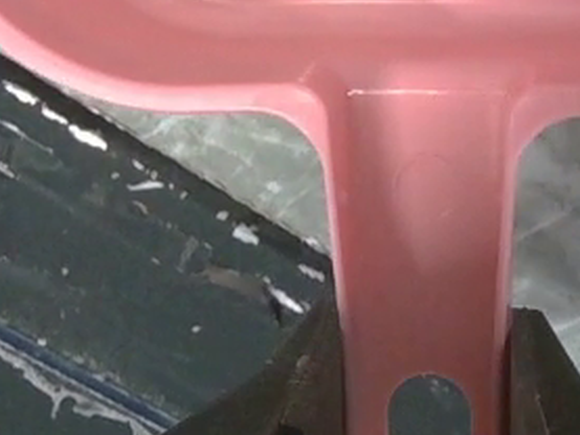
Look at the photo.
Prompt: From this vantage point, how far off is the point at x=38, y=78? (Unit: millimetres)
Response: 194 mm

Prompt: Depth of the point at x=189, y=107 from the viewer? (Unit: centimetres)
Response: 12.5 cm

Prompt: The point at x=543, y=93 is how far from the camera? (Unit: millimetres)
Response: 114 mm

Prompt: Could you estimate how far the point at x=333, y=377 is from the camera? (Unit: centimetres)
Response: 11.5 cm

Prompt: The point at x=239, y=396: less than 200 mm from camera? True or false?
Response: true

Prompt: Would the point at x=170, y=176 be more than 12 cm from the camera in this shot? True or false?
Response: true

